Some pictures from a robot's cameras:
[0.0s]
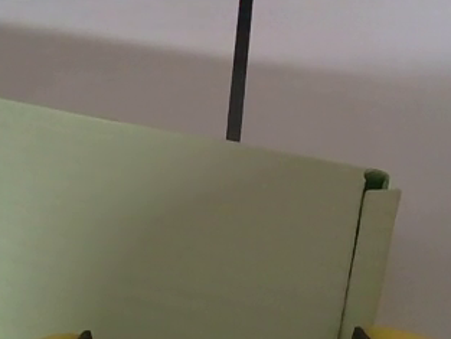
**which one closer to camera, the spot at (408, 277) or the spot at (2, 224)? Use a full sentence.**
The spot at (408, 277) and the spot at (2, 224) differ in depth, and the closer of them is the spot at (2, 224).

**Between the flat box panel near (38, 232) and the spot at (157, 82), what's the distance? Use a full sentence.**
Taking depth into account, the flat box panel near (38, 232) and the spot at (157, 82) are 2.6 inches apart.

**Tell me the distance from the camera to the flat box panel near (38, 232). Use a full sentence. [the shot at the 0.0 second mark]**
The distance from the camera to the flat box panel near (38, 232) comes out to 4.3 inches.

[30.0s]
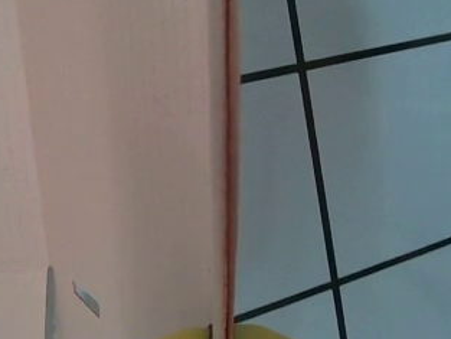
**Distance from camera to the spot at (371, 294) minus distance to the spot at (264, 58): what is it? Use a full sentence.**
With the spot at (264, 58) set to zero depth, the spot at (371, 294) sits at 1.4 inches.

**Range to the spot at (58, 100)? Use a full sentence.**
In this image, the depth of the spot at (58, 100) is roughly 7.6 inches.

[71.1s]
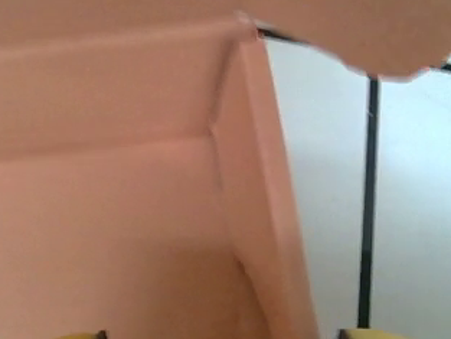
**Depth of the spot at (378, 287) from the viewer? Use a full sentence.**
The z-distance from the camera to the spot at (378, 287) is 6.8 inches.

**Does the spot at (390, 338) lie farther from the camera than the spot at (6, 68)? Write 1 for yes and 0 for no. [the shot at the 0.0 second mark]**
0

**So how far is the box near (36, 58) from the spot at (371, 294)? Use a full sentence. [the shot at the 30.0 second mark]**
From the box near (36, 58) to the spot at (371, 294) it is 7.2 inches.

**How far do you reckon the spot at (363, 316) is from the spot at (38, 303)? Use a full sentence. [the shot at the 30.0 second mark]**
Measured in 3D, the distance from the spot at (363, 316) to the spot at (38, 303) is 5.9 inches.

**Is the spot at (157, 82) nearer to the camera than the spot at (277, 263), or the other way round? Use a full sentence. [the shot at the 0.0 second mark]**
Out of the spot at (277, 263) and the spot at (157, 82), closest to the camera is the spot at (277, 263).

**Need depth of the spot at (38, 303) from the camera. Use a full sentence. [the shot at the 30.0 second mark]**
From the lens, the spot at (38, 303) is about 8.3 inches away.

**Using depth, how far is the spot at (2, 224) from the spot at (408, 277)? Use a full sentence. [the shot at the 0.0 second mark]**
The spot at (2, 224) and the spot at (408, 277) sit about 3.6 inches from each other.

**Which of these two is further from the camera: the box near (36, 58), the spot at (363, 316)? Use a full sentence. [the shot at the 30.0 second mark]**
Comparing how far the box near (36, 58) and the spot at (363, 316) are from the camera, the farther is the spot at (363, 316).

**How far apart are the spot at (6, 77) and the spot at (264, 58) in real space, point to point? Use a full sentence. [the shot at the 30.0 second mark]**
The Euclidean distance from the spot at (6, 77) to the spot at (264, 58) measures 4.0 inches.

